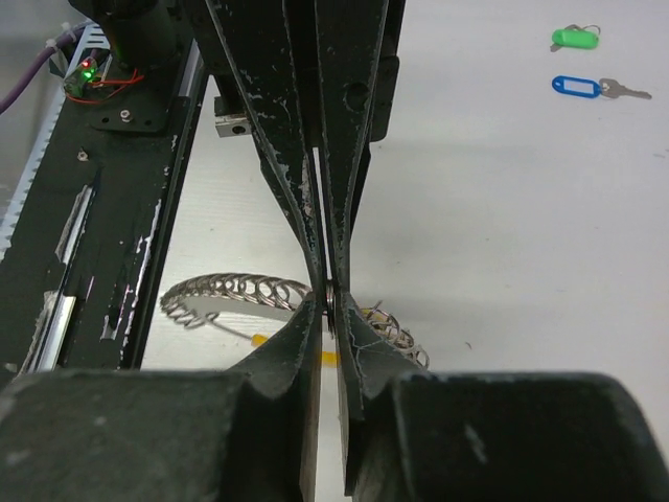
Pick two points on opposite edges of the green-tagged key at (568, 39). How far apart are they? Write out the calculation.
True span ≈ 5.0 cm
Edges: (552, 39), (598, 39)
Apparent span = 598 - 552 = 46 px
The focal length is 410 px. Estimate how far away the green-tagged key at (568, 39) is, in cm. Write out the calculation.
Depth = focal length · true span / apparent span = 410 · 5.0 / 46 = 44.6 cm
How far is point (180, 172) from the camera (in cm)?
36.6
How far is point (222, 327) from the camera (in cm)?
31.2
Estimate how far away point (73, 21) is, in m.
0.435
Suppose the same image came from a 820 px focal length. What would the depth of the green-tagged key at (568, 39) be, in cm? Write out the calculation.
Depth = focal length · true span / apparent span = 820 · 5.0 / 46 = 89.1 cm
